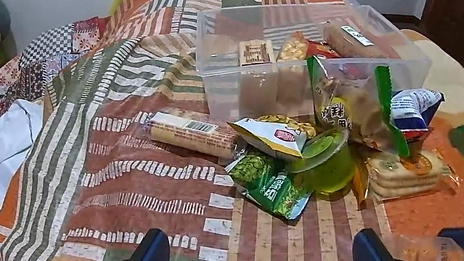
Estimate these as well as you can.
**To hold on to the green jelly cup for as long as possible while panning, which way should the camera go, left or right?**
right

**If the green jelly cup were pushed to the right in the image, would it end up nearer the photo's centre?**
no

